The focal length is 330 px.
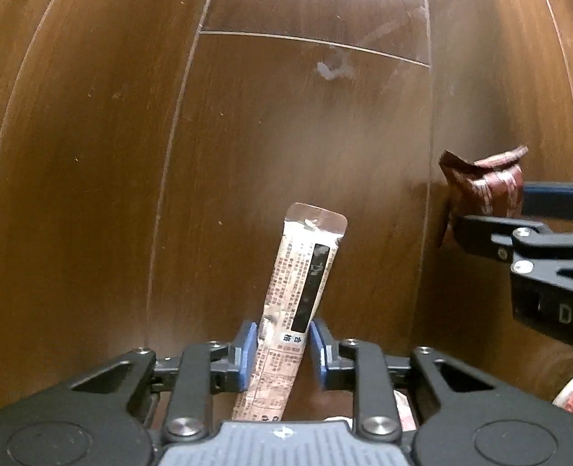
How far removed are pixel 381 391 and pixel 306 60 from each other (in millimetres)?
144

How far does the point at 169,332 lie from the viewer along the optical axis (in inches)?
5.64

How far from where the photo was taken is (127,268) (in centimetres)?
14.3

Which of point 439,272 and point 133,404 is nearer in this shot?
point 133,404

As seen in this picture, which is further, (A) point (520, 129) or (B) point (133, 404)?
(A) point (520, 129)

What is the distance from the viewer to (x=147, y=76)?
0.143 m

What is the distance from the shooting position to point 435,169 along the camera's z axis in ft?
0.489

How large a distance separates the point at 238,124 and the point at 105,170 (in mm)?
68

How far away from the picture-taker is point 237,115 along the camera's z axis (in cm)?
14.5

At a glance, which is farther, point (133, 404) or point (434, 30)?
point (434, 30)

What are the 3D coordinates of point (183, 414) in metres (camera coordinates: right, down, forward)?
(-0.022, 0.038, 0.060)

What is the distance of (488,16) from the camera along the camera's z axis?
15.3 cm

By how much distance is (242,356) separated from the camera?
9.8 centimetres

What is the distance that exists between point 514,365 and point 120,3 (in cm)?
31.4

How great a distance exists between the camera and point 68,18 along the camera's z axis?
0.141m

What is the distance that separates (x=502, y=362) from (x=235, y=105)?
0.198 m

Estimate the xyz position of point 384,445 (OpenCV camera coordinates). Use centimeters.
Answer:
(1.8, 3.8, 4.9)

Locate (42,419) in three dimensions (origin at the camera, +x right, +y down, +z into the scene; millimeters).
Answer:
(-51, 38, 47)

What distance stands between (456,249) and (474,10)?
0.515 feet

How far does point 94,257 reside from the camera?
5.58 inches

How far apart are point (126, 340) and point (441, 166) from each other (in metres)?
0.169
